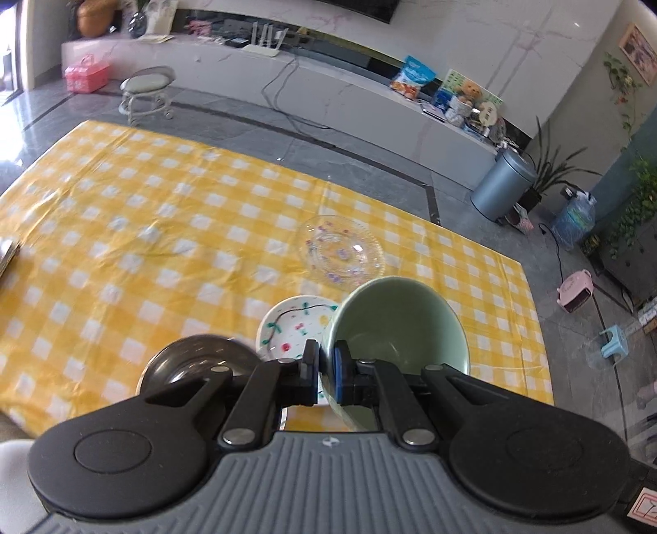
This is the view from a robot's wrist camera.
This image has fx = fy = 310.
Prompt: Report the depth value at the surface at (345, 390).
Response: It's roughly 0.103 metres from the lens.

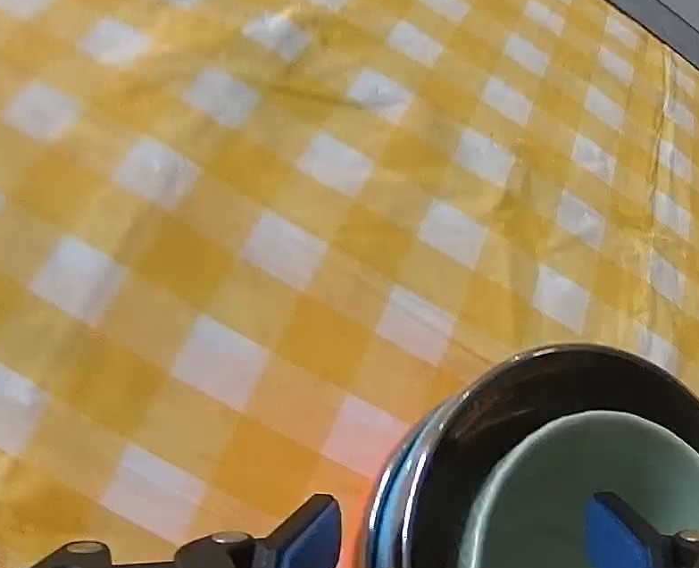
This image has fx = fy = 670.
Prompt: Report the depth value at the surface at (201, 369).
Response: It's roughly 0.241 metres from the lens.

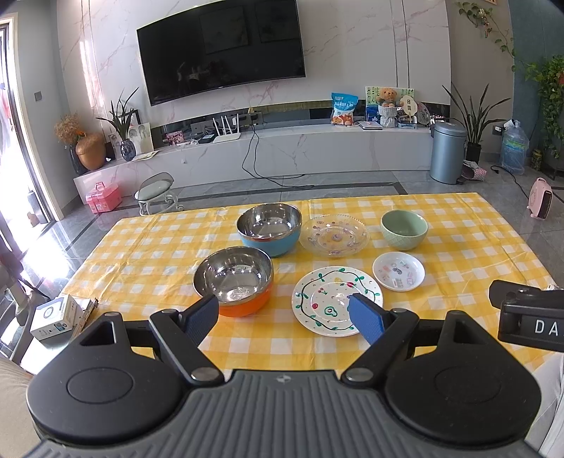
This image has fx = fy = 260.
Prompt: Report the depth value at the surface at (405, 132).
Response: It's roughly 1.618 metres from the lens.

